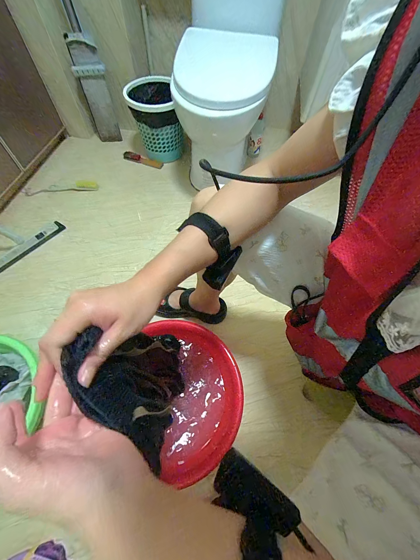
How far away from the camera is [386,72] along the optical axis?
18.0 cm

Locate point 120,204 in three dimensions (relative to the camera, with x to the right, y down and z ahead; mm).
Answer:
(-398, -338, 1039)

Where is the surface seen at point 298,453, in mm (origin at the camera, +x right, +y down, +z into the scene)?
(232, 452, 609)

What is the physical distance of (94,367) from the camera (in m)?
0.210

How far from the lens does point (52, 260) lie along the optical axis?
2.869ft

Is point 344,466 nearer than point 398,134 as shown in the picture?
No

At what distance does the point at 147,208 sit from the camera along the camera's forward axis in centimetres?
104.2

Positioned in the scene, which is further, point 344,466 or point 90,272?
point 90,272

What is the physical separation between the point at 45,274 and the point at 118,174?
22.64 inches

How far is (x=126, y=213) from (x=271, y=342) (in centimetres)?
79.7

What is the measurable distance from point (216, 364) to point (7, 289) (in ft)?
2.508

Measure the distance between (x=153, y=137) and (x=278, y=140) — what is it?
653 millimetres

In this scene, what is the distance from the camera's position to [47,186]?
1.044m

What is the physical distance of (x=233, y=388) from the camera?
25.67 inches

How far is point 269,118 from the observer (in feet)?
3.635

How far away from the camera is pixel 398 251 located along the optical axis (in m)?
0.211

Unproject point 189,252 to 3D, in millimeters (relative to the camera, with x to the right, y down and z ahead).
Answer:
(-24, -32, 272)

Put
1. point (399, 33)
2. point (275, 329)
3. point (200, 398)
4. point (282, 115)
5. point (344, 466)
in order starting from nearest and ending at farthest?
point (399, 33), point (344, 466), point (200, 398), point (275, 329), point (282, 115)

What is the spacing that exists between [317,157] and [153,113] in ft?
3.029

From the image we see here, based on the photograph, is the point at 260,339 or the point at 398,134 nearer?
the point at 398,134

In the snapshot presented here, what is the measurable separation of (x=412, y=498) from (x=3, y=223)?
1.245 meters

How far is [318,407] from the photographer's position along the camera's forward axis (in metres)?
0.681

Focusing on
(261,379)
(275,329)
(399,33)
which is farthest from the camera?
(275,329)
